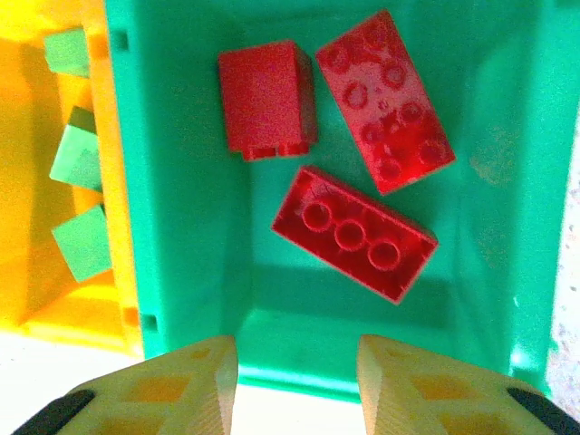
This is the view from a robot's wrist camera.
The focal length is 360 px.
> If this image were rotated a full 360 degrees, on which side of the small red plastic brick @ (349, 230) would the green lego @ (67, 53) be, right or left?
Left.
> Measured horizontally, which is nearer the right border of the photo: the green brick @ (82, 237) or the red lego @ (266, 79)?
The red lego.
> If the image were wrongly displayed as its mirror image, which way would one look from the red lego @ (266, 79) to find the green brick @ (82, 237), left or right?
Right.
